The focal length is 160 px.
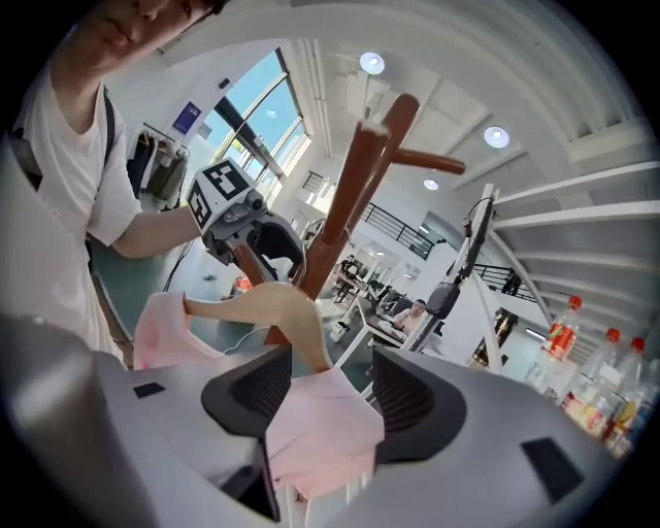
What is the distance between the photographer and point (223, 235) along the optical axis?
187 millimetres

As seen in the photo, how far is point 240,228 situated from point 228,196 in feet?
0.15

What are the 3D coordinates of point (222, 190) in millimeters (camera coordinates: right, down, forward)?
(-145, -103, 172)

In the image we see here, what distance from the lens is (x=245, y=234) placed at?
20.1cm

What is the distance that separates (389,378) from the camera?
6.6 centimetres

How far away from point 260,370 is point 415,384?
0.07 meters

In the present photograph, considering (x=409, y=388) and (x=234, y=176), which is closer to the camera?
(x=409, y=388)

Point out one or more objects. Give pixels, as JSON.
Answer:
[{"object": "hanger", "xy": [273, 310]}]

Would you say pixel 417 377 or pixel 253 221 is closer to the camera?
pixel 417 377

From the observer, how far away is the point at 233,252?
19.6cm

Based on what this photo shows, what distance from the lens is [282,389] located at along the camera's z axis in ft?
0.25

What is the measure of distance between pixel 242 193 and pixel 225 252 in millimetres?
93

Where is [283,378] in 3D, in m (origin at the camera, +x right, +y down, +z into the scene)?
(-0.028, 0.064, 0.077)

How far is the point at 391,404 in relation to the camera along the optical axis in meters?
0.06

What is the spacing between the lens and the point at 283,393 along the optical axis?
76 mm

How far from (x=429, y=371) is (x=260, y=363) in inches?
2.90

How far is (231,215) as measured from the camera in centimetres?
19.0
